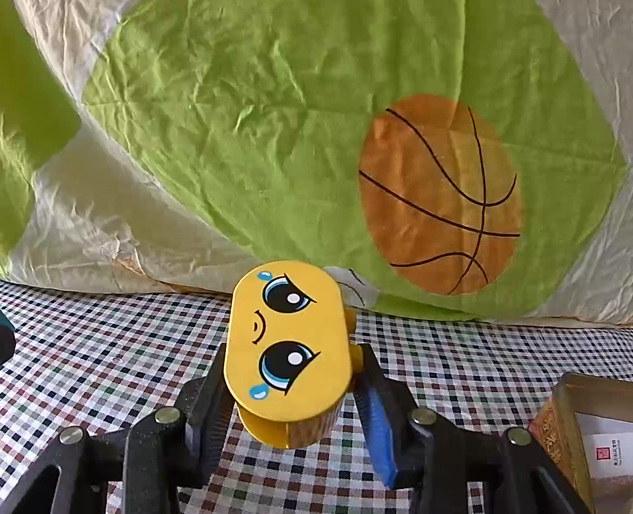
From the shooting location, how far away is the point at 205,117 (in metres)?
0.22

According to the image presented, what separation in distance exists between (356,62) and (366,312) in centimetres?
23.2

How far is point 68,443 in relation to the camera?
5.3 centimetres

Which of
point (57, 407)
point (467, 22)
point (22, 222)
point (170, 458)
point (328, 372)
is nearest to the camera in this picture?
point (170, 458)

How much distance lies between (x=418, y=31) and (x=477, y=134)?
9.1 centimetres

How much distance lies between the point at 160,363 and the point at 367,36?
11.34 inches

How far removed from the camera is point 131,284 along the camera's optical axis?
11.72 inches

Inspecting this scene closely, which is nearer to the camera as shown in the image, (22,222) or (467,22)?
(467,22)

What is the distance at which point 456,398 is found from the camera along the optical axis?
227mm

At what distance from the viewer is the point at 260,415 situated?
0.265 feet

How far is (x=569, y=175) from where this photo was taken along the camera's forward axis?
23.6 cm

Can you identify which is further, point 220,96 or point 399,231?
point 399,231

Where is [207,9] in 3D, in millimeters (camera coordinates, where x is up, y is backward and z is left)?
(180, -181, 74)

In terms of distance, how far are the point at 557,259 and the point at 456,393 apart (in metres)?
0.17

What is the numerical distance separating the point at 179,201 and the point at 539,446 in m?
0.28

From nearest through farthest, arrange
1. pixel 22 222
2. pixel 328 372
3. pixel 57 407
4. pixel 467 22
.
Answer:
pixel 328 372 → pixel 57 407 → pixel 467 22 → pixel 22 222

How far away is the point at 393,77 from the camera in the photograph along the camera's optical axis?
20.8 centimetres

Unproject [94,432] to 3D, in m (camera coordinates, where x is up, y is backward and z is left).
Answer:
(-0.112, -0.154, 0.140)

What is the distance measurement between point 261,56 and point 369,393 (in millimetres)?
217

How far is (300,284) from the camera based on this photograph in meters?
0.12

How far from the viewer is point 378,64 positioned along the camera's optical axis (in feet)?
0.67

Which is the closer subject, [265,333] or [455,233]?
[265,333]

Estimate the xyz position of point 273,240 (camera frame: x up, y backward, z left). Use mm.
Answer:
(14, -269, 35)
